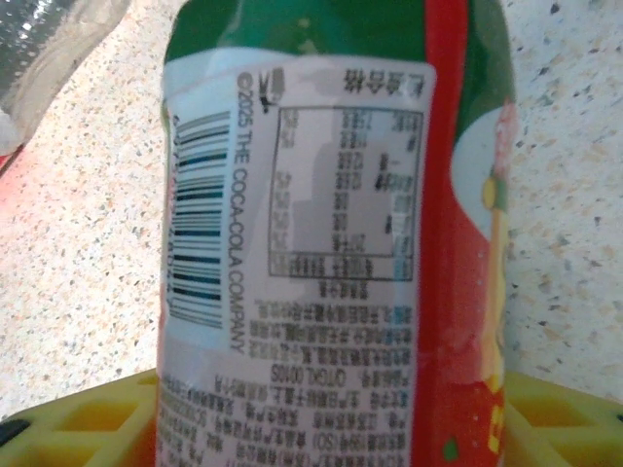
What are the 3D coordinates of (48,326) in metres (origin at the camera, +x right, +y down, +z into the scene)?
(-0.133, 0.045, 0.189)

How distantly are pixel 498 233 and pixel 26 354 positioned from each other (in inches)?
9.05

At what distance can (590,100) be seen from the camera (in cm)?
9.8

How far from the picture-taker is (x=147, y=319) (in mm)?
158

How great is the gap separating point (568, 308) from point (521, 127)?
0.162ft

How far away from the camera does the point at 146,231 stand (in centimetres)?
16.6

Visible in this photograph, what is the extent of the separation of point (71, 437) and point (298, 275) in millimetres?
44

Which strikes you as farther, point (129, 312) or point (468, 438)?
point (129, 312)

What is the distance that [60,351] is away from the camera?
0.18 metres

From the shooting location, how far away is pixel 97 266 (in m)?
0.18

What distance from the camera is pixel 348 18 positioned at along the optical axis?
0.162ft

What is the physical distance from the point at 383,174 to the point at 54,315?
19.9cm

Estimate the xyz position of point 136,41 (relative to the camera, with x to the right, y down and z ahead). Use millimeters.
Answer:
(-89, -99, 190)

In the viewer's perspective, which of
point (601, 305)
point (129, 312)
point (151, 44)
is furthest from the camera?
point (151, 44)

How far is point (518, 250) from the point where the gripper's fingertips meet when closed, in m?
0.06

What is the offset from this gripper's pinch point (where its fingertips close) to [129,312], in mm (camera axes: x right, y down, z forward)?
(-80, -2, 70)

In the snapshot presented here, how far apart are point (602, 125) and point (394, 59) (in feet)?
0.25

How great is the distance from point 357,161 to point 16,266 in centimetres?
23.6

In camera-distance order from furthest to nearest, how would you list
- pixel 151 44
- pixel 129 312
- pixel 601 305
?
pixel 151 44 → pixel 129 312 → pixel 601 305

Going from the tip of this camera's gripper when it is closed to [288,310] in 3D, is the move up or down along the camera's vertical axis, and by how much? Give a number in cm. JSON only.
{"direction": "up", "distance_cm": 2.5}

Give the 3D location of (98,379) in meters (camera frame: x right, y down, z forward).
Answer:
(-0.094, 0.063, 0.166)

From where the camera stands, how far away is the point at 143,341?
157 millimetres

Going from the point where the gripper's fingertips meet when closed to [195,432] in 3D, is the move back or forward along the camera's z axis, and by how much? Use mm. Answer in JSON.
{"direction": "back", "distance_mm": 38}

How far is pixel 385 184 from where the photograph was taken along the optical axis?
5.1cm

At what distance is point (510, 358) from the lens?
9.8 centimetres

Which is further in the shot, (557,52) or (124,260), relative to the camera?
(124,260)

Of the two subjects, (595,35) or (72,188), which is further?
(72,188)
